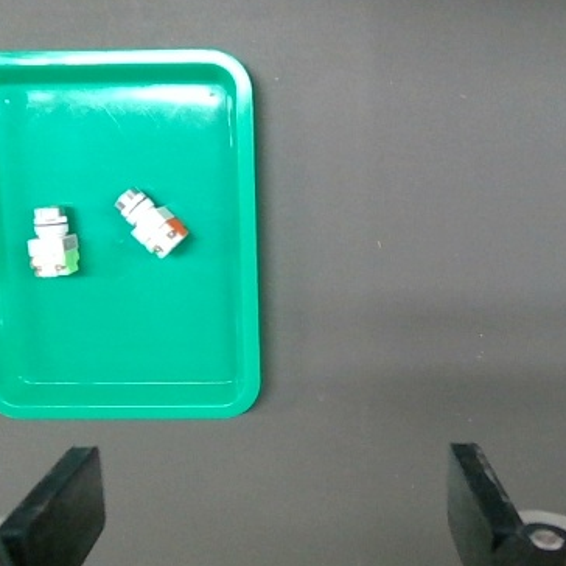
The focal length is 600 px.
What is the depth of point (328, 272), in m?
0.57
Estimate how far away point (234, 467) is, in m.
0.60
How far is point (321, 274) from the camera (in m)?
0.57
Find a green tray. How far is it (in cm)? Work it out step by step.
Location: (140, 336)
Edges: (99, 51), (108, 416)
Span in pixels = √((108 − 99)² + (416 − 51)²) = 365 px
Physical span ≈ 33.1 cm
Depth = focal length × physical span / span in pixels = 600 × 33.1 / 365 = 54.4 cm
